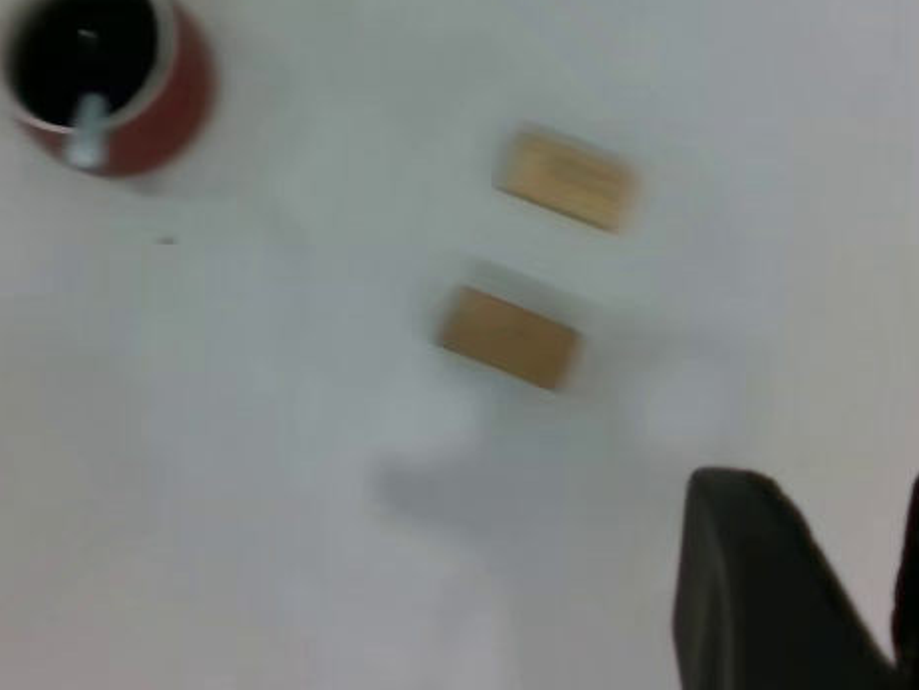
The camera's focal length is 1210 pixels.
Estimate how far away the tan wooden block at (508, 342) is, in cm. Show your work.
Actual span ≈ 3.0 cm
Edge pixels: (498, 368), (522, 308)
Span in the image = √((522 − 498)² + (368 − 308)²) = 65 px
Depth = focal length × actual span / span in the image = 1210 × 3.0 / 65 = 55.8 cm
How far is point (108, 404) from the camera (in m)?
0.596
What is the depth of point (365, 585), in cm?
57.9
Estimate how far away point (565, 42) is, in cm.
61.8
